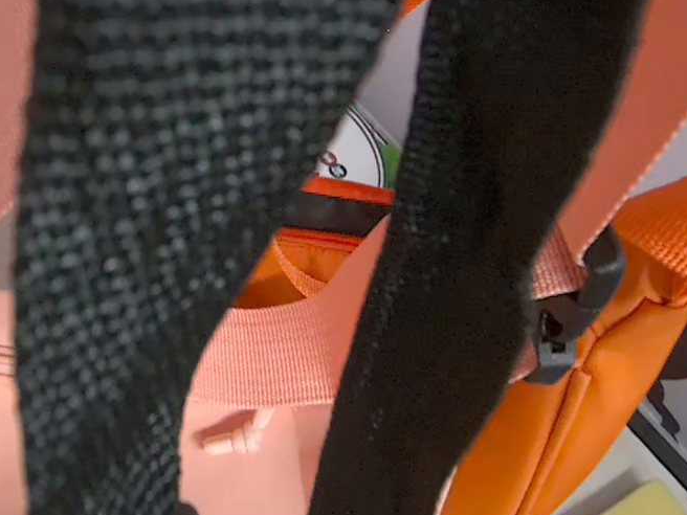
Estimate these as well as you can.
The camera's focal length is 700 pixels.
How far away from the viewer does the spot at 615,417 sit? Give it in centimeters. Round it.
31 cm
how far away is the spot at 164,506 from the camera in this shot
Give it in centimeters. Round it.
7 cm
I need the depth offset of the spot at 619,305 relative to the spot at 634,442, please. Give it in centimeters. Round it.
-46 cm
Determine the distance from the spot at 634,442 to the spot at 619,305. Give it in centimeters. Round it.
50 cm
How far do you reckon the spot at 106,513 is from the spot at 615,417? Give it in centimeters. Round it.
27 cm
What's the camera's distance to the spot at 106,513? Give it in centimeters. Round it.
7 cm
